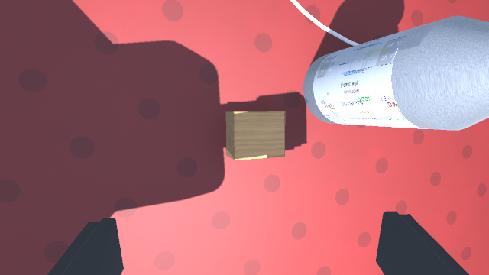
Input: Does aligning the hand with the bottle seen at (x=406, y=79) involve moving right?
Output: yes
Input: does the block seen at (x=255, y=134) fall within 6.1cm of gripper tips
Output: no
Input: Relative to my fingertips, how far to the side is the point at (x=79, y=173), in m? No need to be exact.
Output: left 0.11m
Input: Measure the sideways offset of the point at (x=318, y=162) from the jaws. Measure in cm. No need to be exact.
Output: right 6cm
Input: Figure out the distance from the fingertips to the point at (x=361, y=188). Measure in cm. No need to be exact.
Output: ~18cm
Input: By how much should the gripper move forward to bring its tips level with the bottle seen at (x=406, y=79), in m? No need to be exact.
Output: ~0.05m
